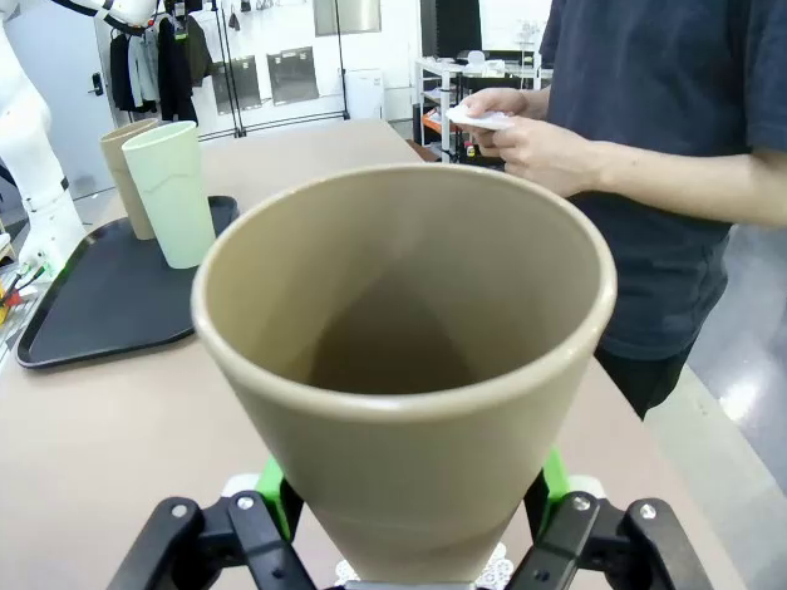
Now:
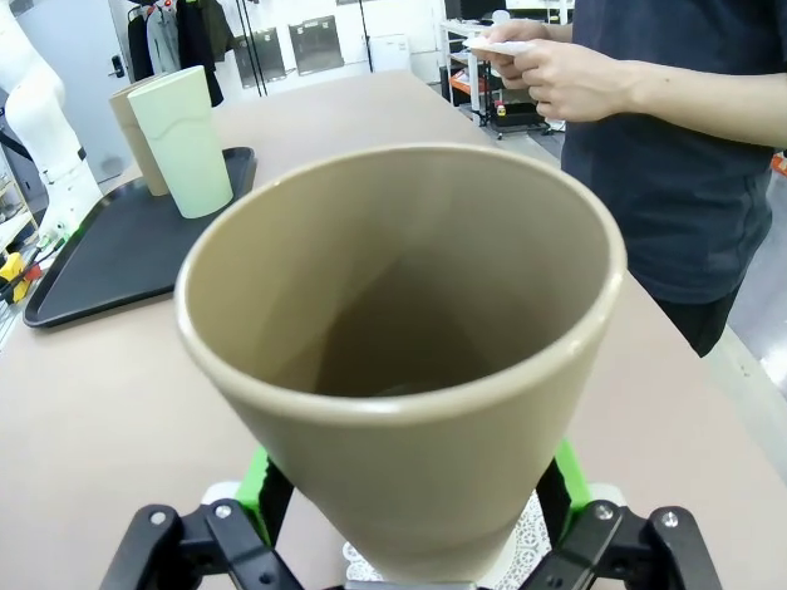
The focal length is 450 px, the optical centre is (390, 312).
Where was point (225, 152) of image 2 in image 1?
[210, 199]
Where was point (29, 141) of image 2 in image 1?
[14, 167]
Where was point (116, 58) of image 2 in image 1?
[96, 75]
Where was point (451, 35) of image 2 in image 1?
[425, 73]
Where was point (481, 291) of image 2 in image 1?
hidden
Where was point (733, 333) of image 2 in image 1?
[693, 373]
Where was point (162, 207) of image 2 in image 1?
[148, 253]
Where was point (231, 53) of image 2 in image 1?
[209, 78]
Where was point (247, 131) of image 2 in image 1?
[229, 175]
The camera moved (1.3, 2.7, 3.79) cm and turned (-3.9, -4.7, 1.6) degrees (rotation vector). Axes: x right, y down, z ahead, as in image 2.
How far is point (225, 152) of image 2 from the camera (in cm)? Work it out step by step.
Same point in image 1: (210, 199)
Lens distortion: too large to triangulate
Depth ≈ 60.6 cm
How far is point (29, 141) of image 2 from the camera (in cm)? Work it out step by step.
Same point in image 1: (14, 167)
Lens distortion: too large to triangulate
Depth ≈ 62.4 cm
